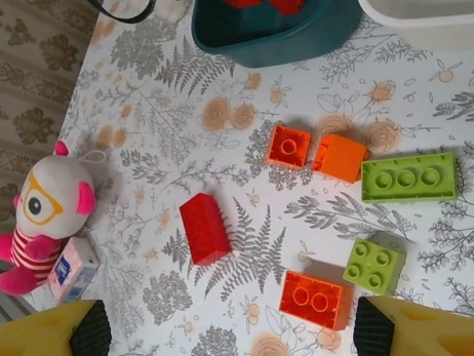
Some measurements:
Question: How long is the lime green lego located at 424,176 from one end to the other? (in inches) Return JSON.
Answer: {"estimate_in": 2.5}

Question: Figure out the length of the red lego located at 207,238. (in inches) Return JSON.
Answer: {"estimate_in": 2.6}

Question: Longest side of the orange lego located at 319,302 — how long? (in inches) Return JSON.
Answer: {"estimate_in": 2.0}

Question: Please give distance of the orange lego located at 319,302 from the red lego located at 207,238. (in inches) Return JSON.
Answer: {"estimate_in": 4.8}

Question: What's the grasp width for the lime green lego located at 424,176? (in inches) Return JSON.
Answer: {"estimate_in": 1.2}

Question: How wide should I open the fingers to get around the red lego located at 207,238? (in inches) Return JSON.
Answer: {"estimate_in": 1.4}

